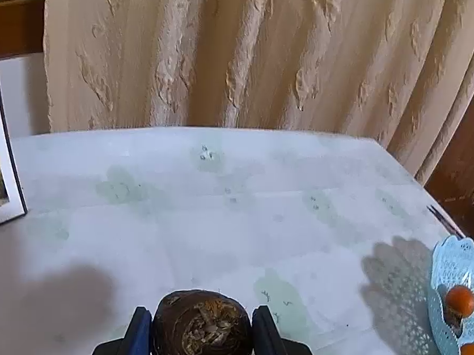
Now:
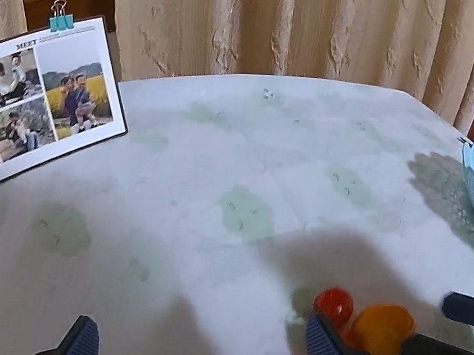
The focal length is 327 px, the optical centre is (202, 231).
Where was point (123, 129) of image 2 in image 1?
[22, 211]
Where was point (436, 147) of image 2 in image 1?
[402, 226]
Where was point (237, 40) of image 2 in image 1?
[191, 64]
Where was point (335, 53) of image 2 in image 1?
[300, 88]
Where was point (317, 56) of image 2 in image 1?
[280, 88]
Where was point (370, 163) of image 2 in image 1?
[315, 266]
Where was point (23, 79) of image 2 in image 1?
out of view
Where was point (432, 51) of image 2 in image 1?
[410, 88]
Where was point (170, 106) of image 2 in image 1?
[84, 171]
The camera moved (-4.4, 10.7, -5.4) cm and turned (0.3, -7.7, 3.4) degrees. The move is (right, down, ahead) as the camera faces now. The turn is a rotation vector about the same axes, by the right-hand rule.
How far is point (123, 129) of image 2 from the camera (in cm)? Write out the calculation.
Match in image 1: (22, 211)
Lens distortion: too large to triangulate
Depth by eye ≈ 35.1 cm
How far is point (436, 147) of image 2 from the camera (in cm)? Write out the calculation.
Match in image 1: (402, 226)
Lens distortion: too large to triangulate
Depth by eye ≈ 39.0 cm
